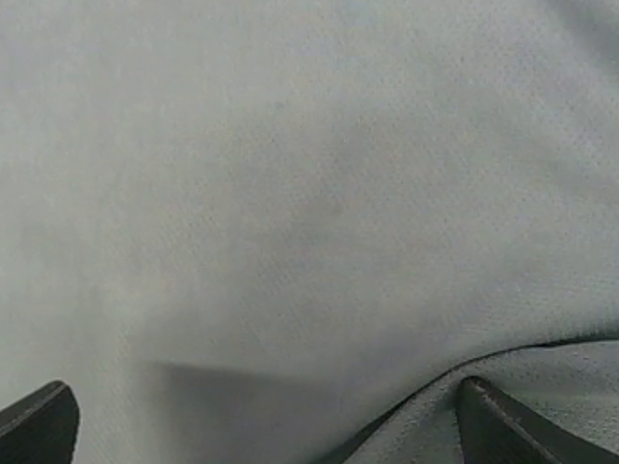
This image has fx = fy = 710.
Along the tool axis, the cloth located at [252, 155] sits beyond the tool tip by 46 millimeters.
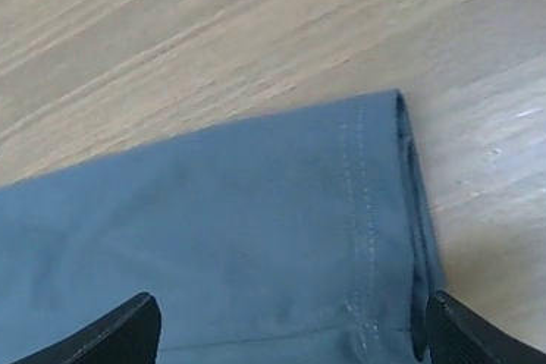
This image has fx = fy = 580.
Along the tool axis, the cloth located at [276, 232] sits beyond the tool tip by 65 millimeters.
